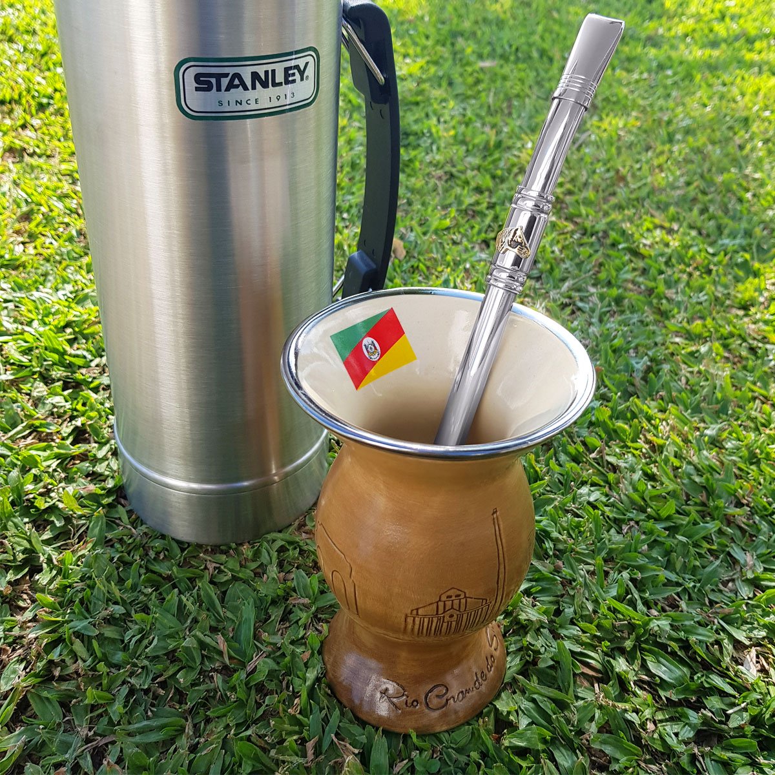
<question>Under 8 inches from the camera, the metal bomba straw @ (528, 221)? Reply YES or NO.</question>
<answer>NO.</answer>
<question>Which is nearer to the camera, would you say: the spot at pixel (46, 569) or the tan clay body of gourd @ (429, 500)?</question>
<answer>The tan clay body of gourd @ (429, 500).</answer>
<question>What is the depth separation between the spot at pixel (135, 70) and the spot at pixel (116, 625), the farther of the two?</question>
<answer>2.9 inches.</answer>
